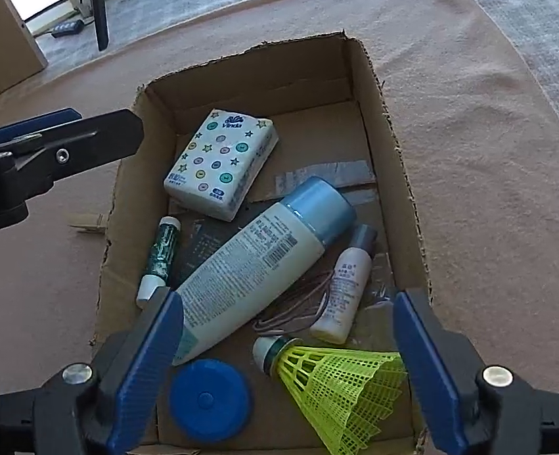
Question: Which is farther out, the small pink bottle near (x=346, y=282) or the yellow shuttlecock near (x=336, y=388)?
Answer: small pink bottle

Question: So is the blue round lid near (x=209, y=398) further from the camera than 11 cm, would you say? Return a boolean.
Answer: true

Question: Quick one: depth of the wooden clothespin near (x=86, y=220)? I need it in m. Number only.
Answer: 0.31

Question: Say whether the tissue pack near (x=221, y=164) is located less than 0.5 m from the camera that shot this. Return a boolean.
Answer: true

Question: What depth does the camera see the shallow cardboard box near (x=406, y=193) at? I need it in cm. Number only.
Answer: 20

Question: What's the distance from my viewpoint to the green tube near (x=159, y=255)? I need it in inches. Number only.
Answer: 10

